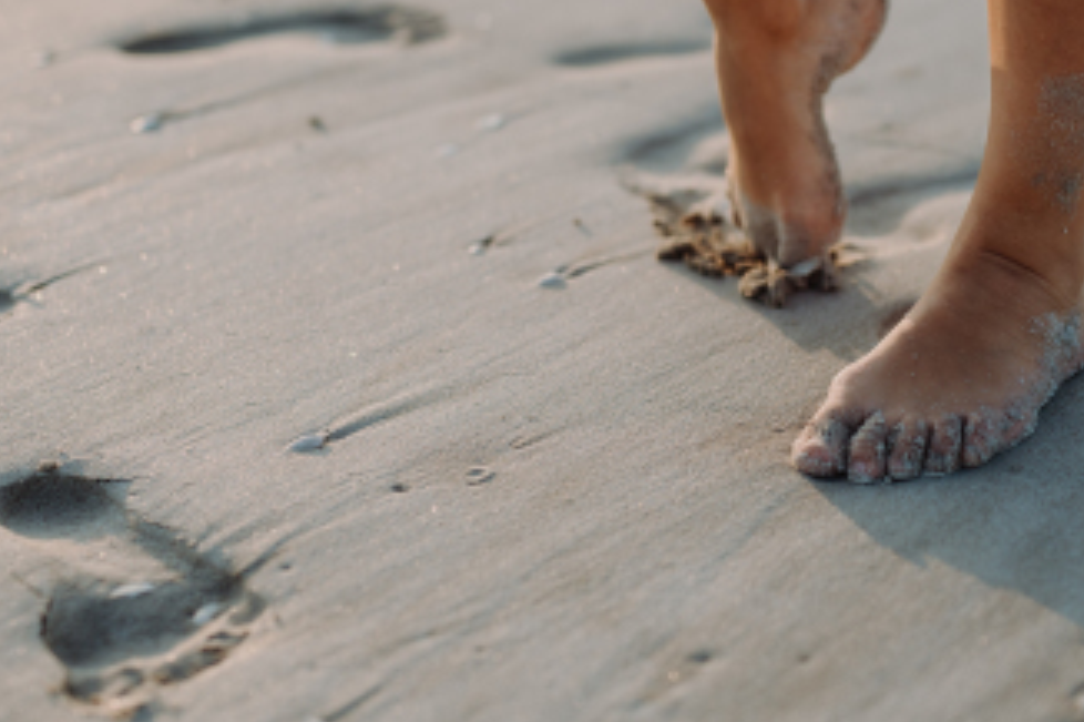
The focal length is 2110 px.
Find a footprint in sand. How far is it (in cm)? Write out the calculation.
Pixel: (297, 21)
Endpoints: (114, 44), (443, 21)
Span in the image = √((443 - 114)² + (44 - 21)²) = 330 px
Real span ≈ 23.0 cm
Distance from the camera = focal length × real span / span in the image = 2110 × 23.0 / 330 = 147.1 cm
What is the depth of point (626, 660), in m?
0.849
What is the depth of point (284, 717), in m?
0.832
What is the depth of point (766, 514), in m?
0.925
